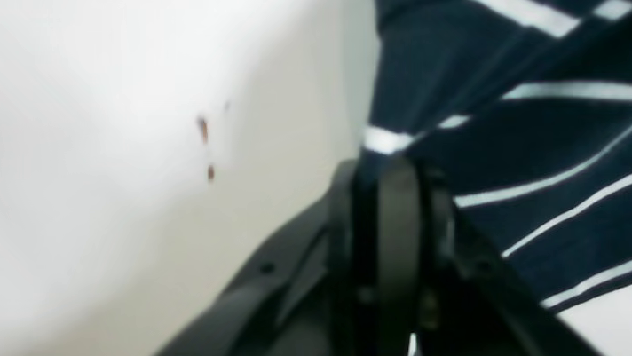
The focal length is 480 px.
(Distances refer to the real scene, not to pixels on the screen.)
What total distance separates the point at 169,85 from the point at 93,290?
8.1cm

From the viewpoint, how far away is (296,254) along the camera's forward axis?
9.2 cm

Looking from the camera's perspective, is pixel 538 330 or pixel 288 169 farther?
pixel 288 169

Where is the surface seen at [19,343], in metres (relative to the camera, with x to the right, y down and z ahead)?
(-0.111, 0.063, 0.195)

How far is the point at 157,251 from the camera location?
183 mm

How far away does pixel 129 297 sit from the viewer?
184 millimetres

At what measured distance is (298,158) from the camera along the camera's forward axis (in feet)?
0.56

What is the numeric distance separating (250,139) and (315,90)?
0.095 feet

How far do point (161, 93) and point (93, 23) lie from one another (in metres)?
0.04

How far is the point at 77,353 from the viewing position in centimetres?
18.8

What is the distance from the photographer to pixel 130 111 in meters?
0.19

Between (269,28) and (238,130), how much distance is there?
0.04 meters

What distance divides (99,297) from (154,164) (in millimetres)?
54

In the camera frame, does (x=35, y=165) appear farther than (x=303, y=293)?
Yes

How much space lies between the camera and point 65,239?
0.19m

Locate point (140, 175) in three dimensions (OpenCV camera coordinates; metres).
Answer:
(-0.063, 0.000, 0.187)

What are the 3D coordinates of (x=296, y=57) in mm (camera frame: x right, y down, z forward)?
(-6, -41, 174)

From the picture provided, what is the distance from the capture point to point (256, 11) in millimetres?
179

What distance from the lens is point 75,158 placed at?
19.5 cm

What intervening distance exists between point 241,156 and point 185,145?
2.2 centimetres

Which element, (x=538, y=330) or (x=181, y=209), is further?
(x=181, y=209)
